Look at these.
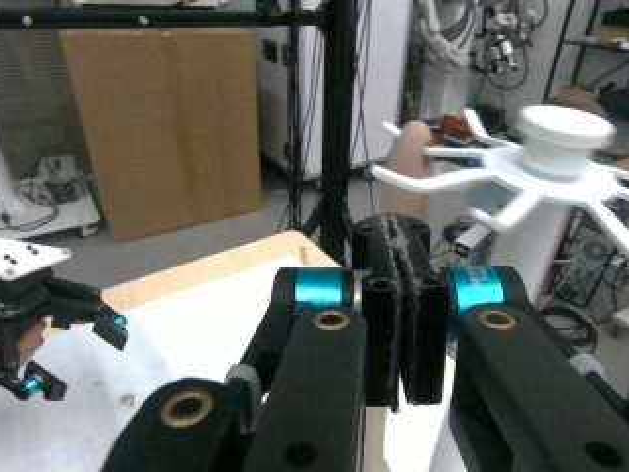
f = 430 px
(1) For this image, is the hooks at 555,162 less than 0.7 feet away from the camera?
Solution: yes
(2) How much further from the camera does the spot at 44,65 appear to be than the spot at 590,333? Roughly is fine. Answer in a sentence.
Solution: Compared with the spot at 590,333, the spot at 44,65 is farther from the lens by 2 feet.
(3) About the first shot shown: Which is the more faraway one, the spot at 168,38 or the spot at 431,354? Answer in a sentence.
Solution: Given the spot at 168,38 and the spot at 431,354, the farther one from the lens is the spot at 168,38.
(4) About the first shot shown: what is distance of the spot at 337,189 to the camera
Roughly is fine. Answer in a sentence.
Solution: The spot at 337,189 appears at a camera distance of 5 feet.
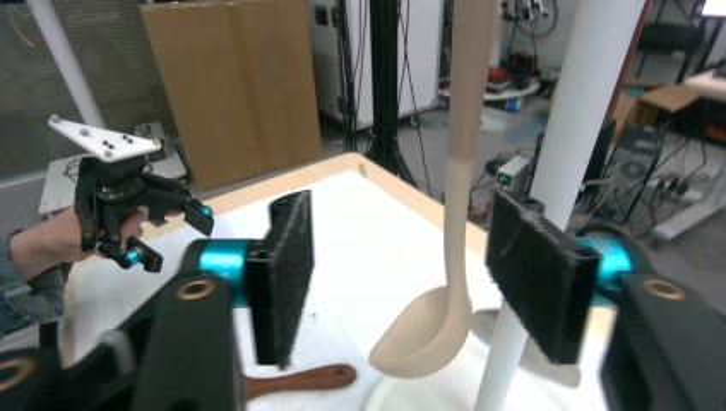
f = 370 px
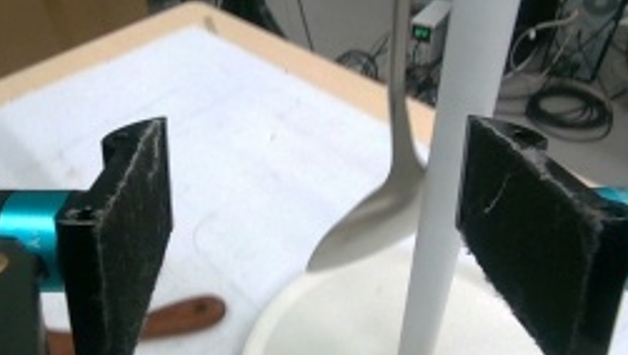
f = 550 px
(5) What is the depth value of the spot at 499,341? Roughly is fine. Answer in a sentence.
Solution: Seen from the camera, the spot at 499,341 lies at a depth of 1 foot.
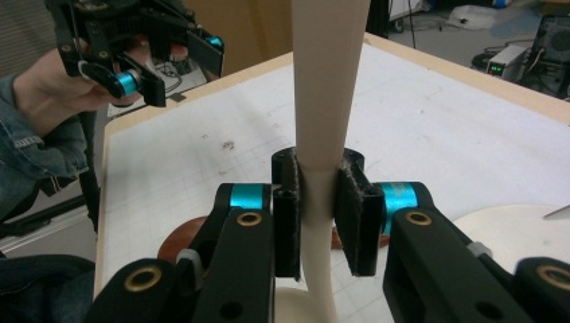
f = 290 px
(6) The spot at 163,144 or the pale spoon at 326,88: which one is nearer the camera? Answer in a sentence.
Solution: The nearer to the camera, of the spot at 163,144 and the pale spoon at 326,88, is the pale spoon at 326,88.
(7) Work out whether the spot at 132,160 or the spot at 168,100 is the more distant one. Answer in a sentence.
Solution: In this photo, of the spot at 132,160 and the spot at 168,100, the more distant one is the spot at 168,100.
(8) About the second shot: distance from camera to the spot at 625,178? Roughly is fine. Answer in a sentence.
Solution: From where the picture was taken, the spot at 625,178 is about 5 feet away.
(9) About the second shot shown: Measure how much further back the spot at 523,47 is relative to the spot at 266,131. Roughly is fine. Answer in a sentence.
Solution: The distance from the camera to the spot at 523,47 exceeds that to the spot at 266,131 by 4 feet.
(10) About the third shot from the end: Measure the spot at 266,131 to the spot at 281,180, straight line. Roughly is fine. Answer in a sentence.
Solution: Between the spot at 266,131 and the spot at 281,180, the distance is 4 feet.
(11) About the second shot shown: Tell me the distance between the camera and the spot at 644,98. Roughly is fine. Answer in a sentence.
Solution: From where the picture was taken, the spot at 644,98 is about 7 feet away.
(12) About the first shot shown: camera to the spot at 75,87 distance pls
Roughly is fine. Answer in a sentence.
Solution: The z-distance from the camera to the spot at 75,87 is 5 feet.
